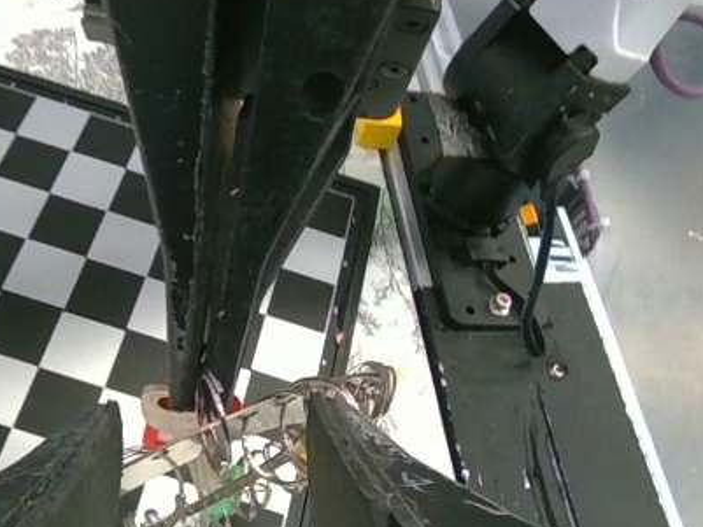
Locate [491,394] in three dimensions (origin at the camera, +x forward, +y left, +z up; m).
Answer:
(0.469, -0.082, -0.080)

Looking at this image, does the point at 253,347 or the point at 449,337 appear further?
the point at 449,337

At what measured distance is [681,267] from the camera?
1.907ft

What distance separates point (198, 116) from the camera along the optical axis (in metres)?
0.13

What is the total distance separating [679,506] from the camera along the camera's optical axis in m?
0.47

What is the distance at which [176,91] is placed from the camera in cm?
12.6

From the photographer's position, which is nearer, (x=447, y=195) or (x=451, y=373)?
(x=451, y=373)

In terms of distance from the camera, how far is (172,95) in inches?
4.98

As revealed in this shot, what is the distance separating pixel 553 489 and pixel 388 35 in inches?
13.94

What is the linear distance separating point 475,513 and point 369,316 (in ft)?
1.27

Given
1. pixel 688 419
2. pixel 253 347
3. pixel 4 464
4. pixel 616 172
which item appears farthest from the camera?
pixel 616 172

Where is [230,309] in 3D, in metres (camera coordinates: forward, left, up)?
(0.151, 0.025, -0.009)

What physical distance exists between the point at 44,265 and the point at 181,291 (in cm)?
28.4

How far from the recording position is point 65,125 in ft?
1.50

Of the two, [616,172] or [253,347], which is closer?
[253,347]

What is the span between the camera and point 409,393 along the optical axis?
1.488 feet

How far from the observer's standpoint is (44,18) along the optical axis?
530 millimetres

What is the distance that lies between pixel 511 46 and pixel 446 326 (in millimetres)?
166

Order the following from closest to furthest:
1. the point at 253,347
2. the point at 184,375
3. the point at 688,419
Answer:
the point at 184,375
the point at 253,347
the point at 688,419

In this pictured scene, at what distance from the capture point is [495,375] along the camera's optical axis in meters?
0.48

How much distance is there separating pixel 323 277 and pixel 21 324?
176mm

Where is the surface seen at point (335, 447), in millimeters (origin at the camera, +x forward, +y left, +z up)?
(113, 3, -28)

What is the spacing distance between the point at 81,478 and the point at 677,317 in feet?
1.71
